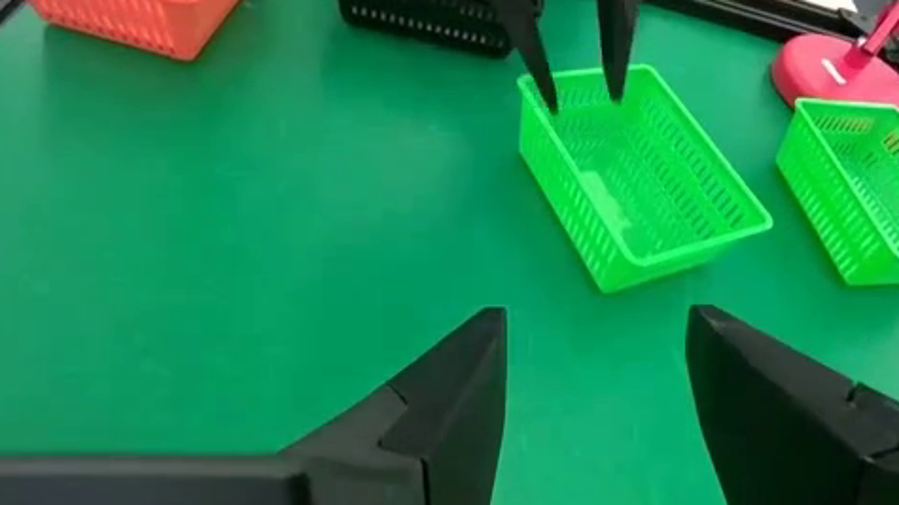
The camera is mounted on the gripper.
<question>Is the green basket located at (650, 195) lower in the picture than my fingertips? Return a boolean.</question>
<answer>False</answer>
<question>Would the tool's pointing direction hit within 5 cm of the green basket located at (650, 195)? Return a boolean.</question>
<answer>False</answer>
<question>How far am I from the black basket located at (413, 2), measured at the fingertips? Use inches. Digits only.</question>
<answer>15.0</answer>
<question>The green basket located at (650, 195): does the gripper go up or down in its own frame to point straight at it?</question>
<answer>down</answer>
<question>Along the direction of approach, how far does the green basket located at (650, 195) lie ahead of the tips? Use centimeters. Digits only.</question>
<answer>30.7</answer>
